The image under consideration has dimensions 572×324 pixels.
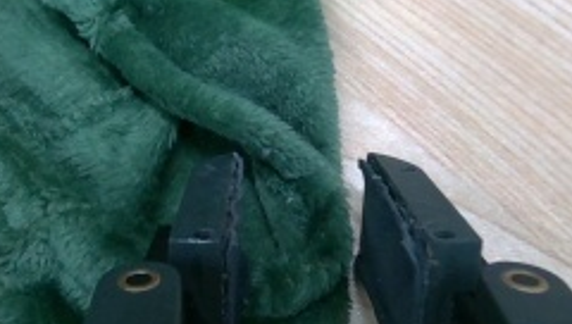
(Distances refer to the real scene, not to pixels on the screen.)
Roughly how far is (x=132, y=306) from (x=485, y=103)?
0.099m

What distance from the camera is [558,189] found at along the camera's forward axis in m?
0.119

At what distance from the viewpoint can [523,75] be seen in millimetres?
130

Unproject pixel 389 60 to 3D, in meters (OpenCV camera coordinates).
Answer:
(0.026, -0.026, 0.133)

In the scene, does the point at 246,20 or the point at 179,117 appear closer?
the point at 179,117

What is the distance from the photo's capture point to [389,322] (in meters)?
0.083

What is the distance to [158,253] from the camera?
7.6 centimetres

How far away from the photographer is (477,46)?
134 millimetres

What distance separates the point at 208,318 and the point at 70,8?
0.080 m

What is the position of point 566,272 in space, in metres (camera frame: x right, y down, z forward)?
(0.059, 0.023, 0.112)

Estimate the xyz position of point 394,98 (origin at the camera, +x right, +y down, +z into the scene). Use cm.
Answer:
(2.6, -1.5, 12.8)

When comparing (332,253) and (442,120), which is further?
(442,120)

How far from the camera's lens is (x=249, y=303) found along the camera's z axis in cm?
8.2

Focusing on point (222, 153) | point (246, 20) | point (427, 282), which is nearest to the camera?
point (427, 282)

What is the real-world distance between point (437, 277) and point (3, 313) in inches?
2.47

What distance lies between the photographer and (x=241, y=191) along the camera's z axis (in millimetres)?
89

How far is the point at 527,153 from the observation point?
12.2 centimetres

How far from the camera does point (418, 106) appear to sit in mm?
127

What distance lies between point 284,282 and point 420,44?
7.9cm

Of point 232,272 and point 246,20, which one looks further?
point 246,20

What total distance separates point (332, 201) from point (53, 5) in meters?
0.085

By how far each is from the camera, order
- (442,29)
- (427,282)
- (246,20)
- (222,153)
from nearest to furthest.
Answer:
(427,282) < (222,153) < (246,20) < (442,29)

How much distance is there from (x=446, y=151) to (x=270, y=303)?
0.062m
